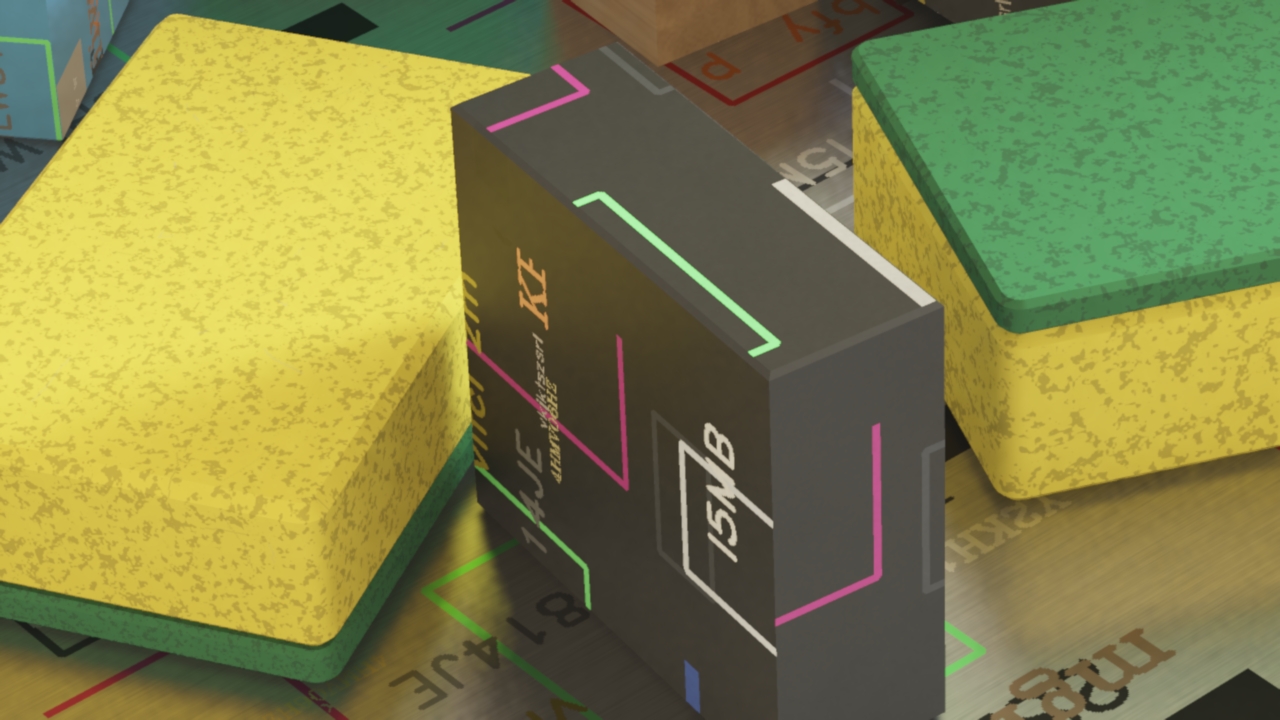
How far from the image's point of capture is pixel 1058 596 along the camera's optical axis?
763 mm

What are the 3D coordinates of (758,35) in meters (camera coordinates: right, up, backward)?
(0.020, 0.054, -0.883)

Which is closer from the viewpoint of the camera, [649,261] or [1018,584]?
[649,261]

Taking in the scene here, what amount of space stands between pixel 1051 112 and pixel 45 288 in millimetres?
151

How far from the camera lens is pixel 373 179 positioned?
79.8 centimetres

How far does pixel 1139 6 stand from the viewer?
2.684ft

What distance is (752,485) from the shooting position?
70.4 cm

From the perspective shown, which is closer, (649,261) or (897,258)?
(649,261)

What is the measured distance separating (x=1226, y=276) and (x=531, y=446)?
0.102 metres

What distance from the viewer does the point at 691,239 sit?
0.713 meters

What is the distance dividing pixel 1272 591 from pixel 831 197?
118 mm

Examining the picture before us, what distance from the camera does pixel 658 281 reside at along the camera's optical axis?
2.319ft

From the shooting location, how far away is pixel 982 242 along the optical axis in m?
0.770

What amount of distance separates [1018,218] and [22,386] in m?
0.145

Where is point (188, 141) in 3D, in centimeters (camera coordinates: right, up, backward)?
(-6.8, 3.3, -80.8)

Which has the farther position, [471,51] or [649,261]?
[471,51]

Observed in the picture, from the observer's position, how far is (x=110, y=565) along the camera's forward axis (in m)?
0.752
